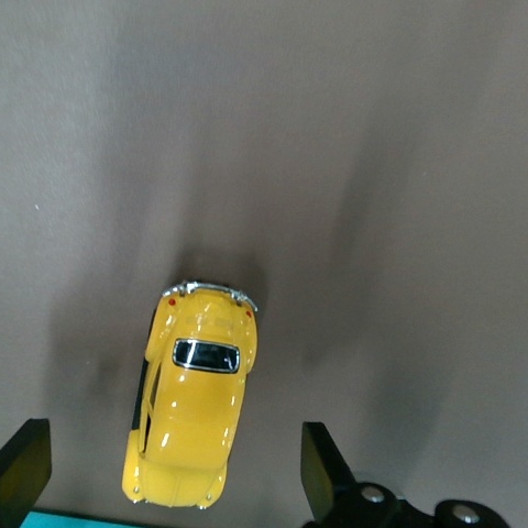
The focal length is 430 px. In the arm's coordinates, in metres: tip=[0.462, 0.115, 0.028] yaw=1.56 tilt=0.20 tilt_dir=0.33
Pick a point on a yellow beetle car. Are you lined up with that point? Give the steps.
Yellow beetle car: pixel (193, 402)
Going straight down, the gripper lands at: (177, 423)
Error right in the picture ≈ 0.006 m
Error up in the picture ≈ 0.008 m
Picture right, in the arm's axes = (cos(yaw), sin(yaw)) = (cos(1.56), sin(1.56)) = (0.011, 1.000)
Picture up, in the arm's axes = (-sin(yaw), cos(yaw)) = (-1.000, 0.011)
Move = error right × picture right + error up × picture up = 0.006 × (0.011, 1.000) + 0.008 × (-1.000, 0.011) = (-0.008, 0.006) m
New position = tip + move = (0.462, 0.115) + (-0.008, 0.006) = (0.454, 0.121) m
Distance to move = √((-0.008)² + 0.006²) = 0.010 m
Lined up (within 0.02 m)? 0.010 < 0.02, so yes
